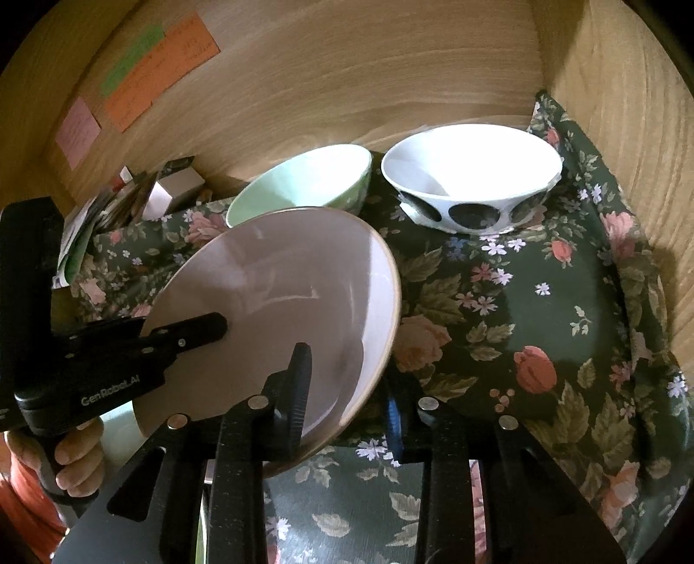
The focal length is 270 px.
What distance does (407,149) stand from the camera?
0.704ft

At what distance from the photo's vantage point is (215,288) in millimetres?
177

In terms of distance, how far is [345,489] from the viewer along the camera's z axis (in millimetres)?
101

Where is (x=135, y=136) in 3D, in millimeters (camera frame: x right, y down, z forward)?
(-288, -212, 247)

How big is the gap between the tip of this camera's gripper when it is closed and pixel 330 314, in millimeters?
35

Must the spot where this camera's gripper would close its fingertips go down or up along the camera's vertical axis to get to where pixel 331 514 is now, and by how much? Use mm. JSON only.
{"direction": "down", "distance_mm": 70}

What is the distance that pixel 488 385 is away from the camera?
4.50 inches

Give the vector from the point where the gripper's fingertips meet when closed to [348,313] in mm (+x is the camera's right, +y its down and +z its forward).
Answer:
(4, -22, 19)

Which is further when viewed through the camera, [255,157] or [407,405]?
[255,157]

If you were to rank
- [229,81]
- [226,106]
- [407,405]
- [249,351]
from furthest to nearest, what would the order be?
1. [226,106]
2. [229,81]
3. [249,351]
4. [407,405]

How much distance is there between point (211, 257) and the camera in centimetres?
17.5

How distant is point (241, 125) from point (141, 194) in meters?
0.15

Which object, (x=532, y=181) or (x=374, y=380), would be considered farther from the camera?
(x=532, y=181)

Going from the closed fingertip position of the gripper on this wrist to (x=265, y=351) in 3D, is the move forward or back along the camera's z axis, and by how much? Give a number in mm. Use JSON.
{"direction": "forward", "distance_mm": 33}

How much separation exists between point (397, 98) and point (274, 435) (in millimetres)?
284

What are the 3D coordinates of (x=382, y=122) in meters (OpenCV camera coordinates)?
(0.044, -0.172, 0.240)

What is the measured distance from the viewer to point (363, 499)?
95 millimetres

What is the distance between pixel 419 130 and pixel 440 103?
39 mm

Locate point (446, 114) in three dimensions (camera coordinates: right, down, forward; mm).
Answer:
(110, -178, 218)

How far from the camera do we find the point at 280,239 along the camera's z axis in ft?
0.57

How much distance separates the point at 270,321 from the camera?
0.17 metres

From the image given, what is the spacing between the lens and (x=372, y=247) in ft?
0.43

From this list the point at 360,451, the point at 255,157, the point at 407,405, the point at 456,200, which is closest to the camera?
the point at 407,405

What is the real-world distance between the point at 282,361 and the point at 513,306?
0.14m

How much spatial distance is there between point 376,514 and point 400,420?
6.4cm

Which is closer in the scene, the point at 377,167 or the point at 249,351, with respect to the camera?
the point at 249,351

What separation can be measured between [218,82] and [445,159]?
0.25m
